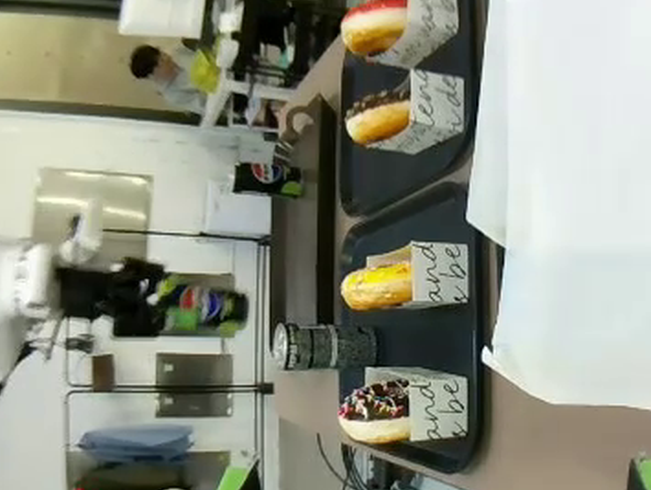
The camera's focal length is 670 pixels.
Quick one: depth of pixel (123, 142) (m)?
Approximately 3.7m.
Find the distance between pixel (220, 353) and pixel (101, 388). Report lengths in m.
Approximately 0.7m.
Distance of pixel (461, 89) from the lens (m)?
Approximately 0.6m.
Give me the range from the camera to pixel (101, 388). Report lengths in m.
Approximately 3.5m.
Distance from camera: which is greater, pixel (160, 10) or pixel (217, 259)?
Pixel (217, 259).
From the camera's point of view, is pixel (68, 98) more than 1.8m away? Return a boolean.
True
